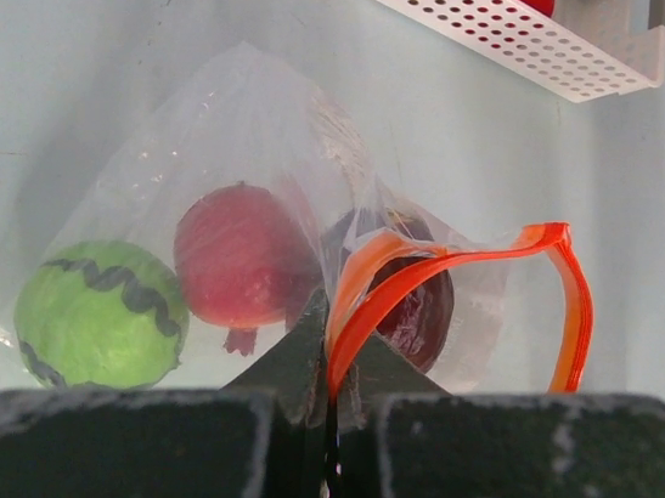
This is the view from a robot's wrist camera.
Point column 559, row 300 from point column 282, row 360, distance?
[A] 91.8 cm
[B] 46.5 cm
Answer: [B]
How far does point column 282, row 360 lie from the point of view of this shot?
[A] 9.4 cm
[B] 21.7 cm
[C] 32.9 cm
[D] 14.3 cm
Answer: [A]
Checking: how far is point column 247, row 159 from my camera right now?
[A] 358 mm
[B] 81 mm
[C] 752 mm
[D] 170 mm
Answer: [A]
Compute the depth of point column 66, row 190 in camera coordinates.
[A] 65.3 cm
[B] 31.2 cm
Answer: [B]
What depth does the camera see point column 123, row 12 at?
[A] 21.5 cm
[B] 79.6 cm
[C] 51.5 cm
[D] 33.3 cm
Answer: [D]
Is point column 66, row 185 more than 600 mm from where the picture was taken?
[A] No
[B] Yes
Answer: [A]
